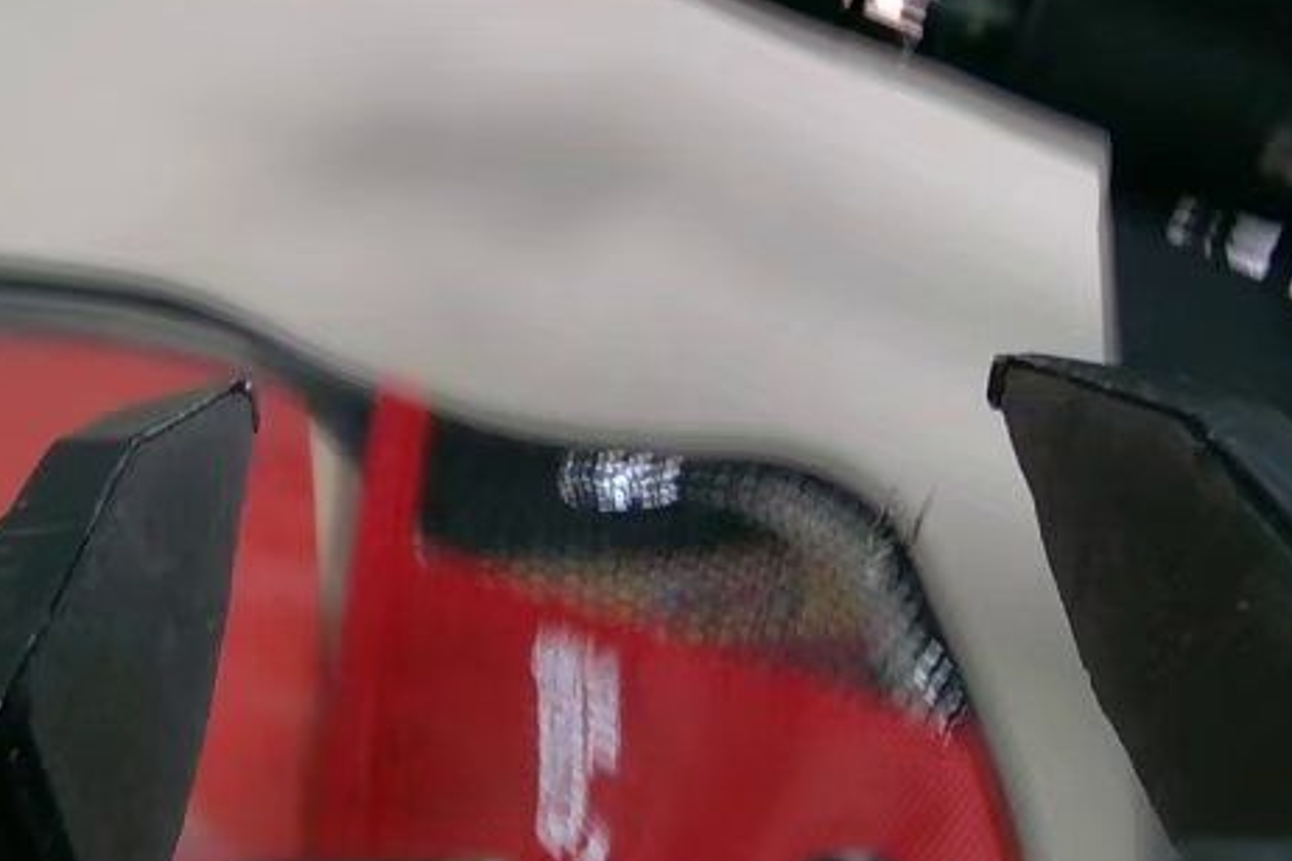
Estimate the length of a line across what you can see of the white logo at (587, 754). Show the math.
True size ≈ 1.4 cm
Endpoints: (541, 754), (619, 754)
Apparent size = 619 - 541 = 78 px
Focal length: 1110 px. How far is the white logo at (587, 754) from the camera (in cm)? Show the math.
Depth = focal length * true size / apparent size = 1110 * 1.4 / 78 = 19.9 cm
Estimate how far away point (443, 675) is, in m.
0.189
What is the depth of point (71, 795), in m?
0.063
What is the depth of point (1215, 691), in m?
0.073
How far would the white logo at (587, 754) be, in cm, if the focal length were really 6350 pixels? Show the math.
Depth = focal length * true size / apparent size = 6350 * 1.4 / 78 = 114.0 cm
